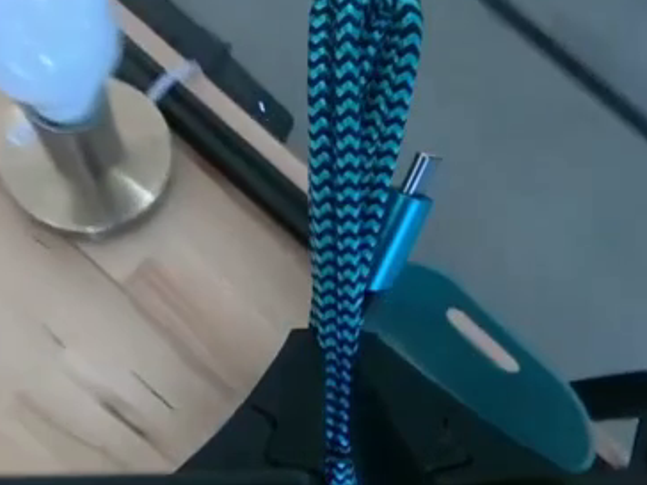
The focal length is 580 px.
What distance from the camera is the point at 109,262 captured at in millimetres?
319

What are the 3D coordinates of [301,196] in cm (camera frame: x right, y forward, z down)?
(-1.4, 35.3, -2.8)

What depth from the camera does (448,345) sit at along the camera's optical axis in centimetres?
31.7

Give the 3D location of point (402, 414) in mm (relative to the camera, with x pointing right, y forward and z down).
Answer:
(10, 72, 21)

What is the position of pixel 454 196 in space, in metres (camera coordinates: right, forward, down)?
(0.314, 1.433, -0.112)

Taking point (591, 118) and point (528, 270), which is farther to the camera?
point (591, 118)

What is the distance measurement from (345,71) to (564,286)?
147.6 cm

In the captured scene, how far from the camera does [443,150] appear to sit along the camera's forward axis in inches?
57.81

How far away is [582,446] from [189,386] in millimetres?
200

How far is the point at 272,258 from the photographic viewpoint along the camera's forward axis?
0.350 meters

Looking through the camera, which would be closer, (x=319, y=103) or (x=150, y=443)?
(x=319, y=103)

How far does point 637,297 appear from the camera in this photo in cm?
149.5

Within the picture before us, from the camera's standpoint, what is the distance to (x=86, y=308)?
307mm

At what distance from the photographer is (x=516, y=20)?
1.690m

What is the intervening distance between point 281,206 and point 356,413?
0.269m

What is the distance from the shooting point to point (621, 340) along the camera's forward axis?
1440 millimetres

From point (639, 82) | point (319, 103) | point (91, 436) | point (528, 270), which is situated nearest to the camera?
point (319, 103)

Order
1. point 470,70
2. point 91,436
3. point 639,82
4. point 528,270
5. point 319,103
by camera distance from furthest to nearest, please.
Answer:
point 639,82 > point 470,70 > point 528,270 > point 91,436 > point 319,103

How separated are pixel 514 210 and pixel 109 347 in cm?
131.3

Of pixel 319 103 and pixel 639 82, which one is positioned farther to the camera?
pixel 639 82

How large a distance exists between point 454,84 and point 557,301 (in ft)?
2.004

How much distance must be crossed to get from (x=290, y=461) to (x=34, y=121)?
9.65 inches

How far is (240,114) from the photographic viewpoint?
36.4 centimetres
